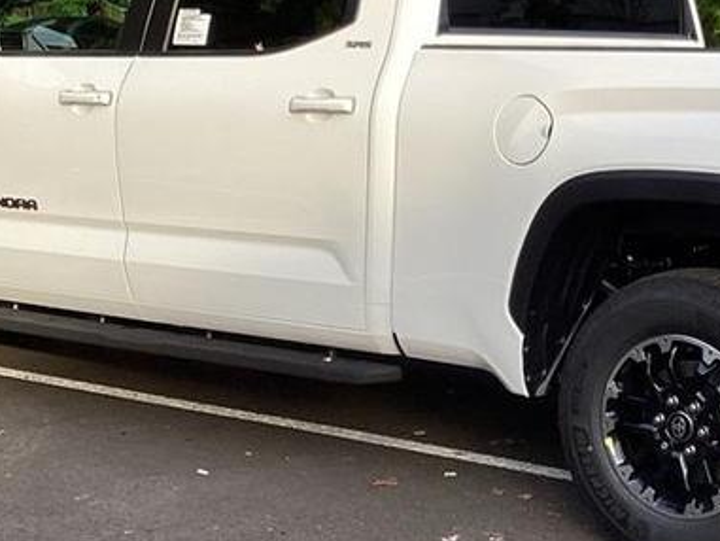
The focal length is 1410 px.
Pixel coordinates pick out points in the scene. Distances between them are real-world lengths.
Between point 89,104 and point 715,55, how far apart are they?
2.51 meters

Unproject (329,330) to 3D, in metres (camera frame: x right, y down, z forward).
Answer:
(-0.10, 0.20, 4.78)

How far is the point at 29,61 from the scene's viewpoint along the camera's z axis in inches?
221

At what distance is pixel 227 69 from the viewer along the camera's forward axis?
498 cm

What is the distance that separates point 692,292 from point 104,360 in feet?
11.8

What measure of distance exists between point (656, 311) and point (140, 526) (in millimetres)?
1810

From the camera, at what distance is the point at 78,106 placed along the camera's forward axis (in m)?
5.40

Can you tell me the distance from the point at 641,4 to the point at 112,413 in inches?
107

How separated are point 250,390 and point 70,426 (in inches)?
31.1

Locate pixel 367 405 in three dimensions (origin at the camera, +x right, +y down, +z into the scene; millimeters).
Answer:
(38, 560, 5954)

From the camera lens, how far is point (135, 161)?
17.2 ft

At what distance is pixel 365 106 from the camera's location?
456 centimetres

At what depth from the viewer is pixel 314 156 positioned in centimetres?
469

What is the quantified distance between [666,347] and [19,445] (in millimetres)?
2660

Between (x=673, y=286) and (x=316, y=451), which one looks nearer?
(x=673, y=286)

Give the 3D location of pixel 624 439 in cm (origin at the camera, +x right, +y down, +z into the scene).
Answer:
(80, 51, 421)

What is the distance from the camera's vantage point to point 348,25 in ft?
15.4

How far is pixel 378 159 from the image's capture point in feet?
14.9

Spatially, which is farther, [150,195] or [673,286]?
[150,195]

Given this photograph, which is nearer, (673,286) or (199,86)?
(673,286)

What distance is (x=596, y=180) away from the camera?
4.00 meters
